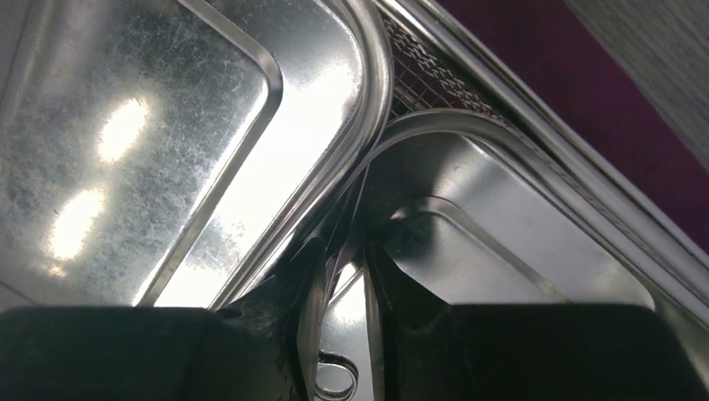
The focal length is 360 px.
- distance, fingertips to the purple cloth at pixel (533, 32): 10.4 centimetres
